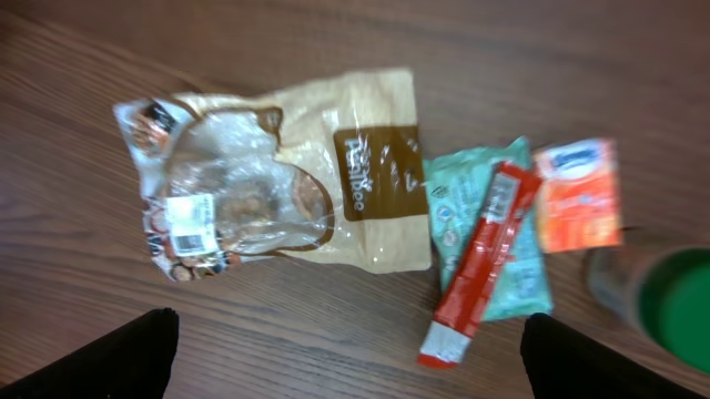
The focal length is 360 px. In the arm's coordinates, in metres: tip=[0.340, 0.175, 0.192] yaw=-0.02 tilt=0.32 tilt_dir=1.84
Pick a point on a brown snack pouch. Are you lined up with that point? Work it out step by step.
Brown snack pouch: pixel (282, 175)
Where the gripper would land: (375, 217)
Offset right in the picture: about -0.072 m
Offset up in the picture: about 0.030 m
Picture right, in the arm's axes = (cos(yaw), sin(yaw)) = (cos(-0.02), sin(-0.02)) = (1.000, -0.020)
Picture up, in the arm's axes = (-sin(yaw), cos(yaw)) = (0.020, 1.000)
Move = offset right * picture right + offset up * picture up = -0.072 * (1.000, -0.020) + 0.030 * (0.020, 1.000) = (-0.071, 0.031) m
New position = tip + move = (0.340, 0.175) + (-0.071, 0.031) = (0.269, 0.206) m
Distance to move = sqrt((-0.071)^2 + 0.031^2) = 0.077 m
Lined up (within 0.02 m)? 0.077 >= 0.02, so no
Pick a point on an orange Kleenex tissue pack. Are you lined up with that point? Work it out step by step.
Orange Kleenex tissue pack: pixel (578, 200)
Where the gripper would land: (375, 217)
Offset right in the picture: about 0.142 m
Offset up in the picture: about 0.017 m
Picture right, in the arm's axes = (cos(yaw), sin(yaw)) = (cos(-0.02), sin(-0.02)) = (1.000, -0.020)
Picture up, in the arm's axes = (-sin(yaw), cos(yaw)) = (0.020, 1.000)
Move = offset right * picture right + offset up * picture up = 0.142 * (1.000, -0.020) + 0.017 * (0.020, 1.000) = (0.142, 0.014) m
New position = tip + move = (0.340, 0.175) + (0.142, 0.014) = (0.482, 0.189) m
Distance to move = sqrt(0.142^2 + 0.014^2) = 0.143 m
Lined up (within 0.02 m)? 0.143 >= 0.02, so no
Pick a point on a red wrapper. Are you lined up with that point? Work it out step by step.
Red wrapper: pixel (516, 182)
Where the gripper would land: (375, 217)
Offset right in the picture: about 0.097 m
Offset up in the picture: about 0.028 m
Picture right, in the arm's axes = (cos(yaw), sin(yaw)) = (cos(-0.02), sin(-0.02)) = (1.000, -0.020)
Picture up, in the arm's axes = (-sin(yaw), cos(yaw)) = (0.020, 1.000)
Move = offset right * picture right + offset up * picture up = 0.097 * (1.000, -0.020) + 0.028 * (0.020, 1.000) = (0.098, 0.026) m
New position = tip + move = (0.340, 0.175) + (0.098, 0.026) = (0.438, 0.201) m
Distance to move = sqrt(0.098^2 + 0.026^2) = 0.101 m
Lined up (within 0.02 m)? 0.101 >= 0.02, so no
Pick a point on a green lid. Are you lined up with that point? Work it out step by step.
Green lid: pixel (673, 298)
Where the gripper would land: (375, 217)
Offset right in the picture: about 0.166 m
Offset up in the picture: about -0.030 m
Picture right, in the arm's axes = (cos(yaw), sin(yaw)) = (cos(-0.02), sin(-0.02)) = (1.000, -0.020)
Picture up, in the arm's axes = (-sin(yaw), cos(yaw)) = (0.020, 1.000)
Move = offset right * picture right + offset up * picture up = 0.166 * (1.000, -0.020) + (-0.030) * (0.020, 1.000) = (0.165, -0.033) m
New position = tip + move = (0.340, 0.175) + (0.165, -0.033) = (0.505, 0.142) m
Distance to move = sqrt(0.165^2 + (-0.033)^2) = 0.168 m
Lined up (within 0.02 m)? 0.168 >= 0.02, so no
